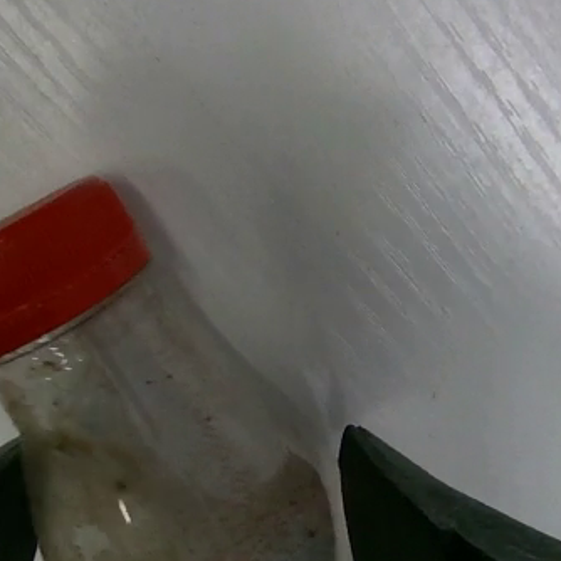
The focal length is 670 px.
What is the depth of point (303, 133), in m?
0.125
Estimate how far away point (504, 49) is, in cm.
11.5
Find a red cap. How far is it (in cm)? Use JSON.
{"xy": [29, 267], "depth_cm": 10.3}
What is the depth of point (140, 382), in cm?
11.4
